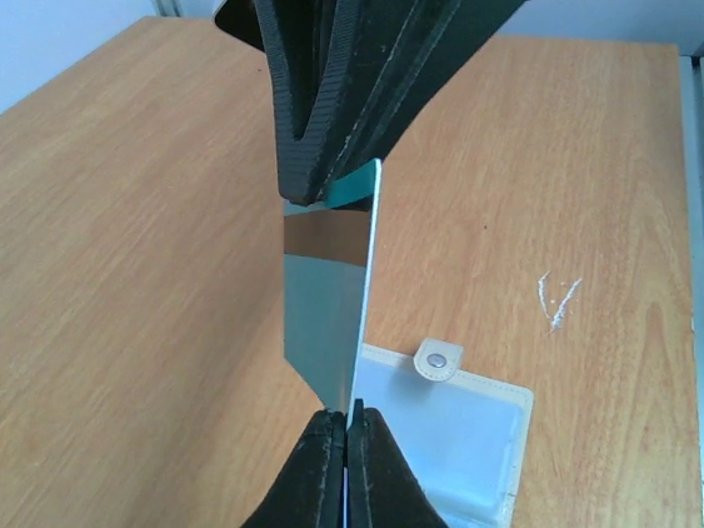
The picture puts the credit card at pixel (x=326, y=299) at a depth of 11.9 centimetres.
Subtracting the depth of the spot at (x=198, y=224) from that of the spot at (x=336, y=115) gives -28.2 centimetres.
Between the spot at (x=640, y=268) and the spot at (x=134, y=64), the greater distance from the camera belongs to the spot at (x=134, y=64).
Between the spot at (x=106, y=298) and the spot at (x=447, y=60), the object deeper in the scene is the spot at (x=106, y=298).
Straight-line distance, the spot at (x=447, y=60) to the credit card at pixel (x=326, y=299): 6.5 centimetres.
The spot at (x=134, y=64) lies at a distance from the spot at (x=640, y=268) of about 60.7 centimetres.
